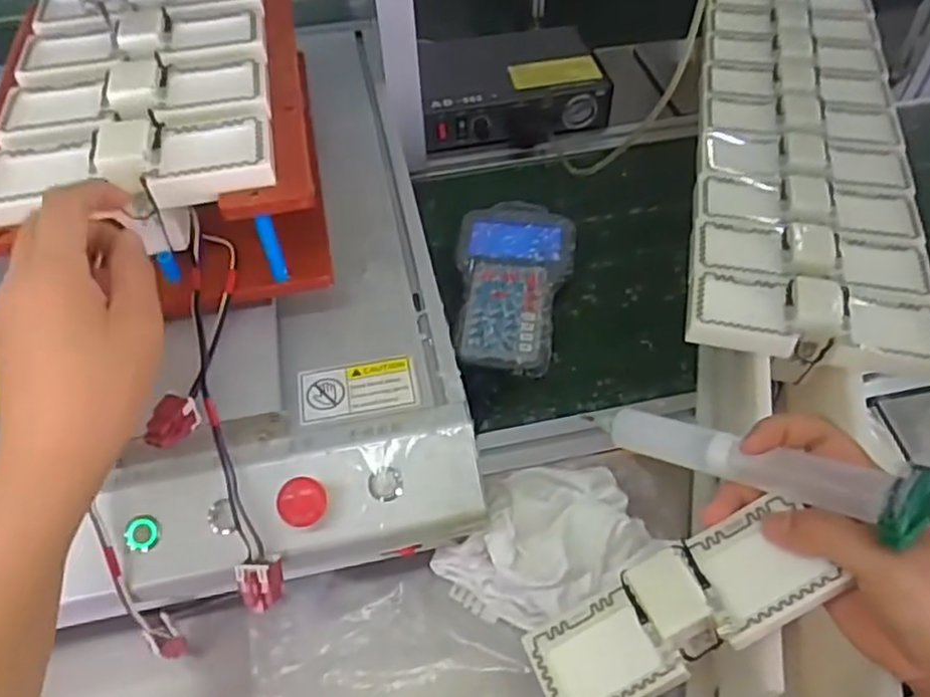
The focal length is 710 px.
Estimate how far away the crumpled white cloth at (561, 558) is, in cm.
50.5
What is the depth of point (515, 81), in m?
0.796
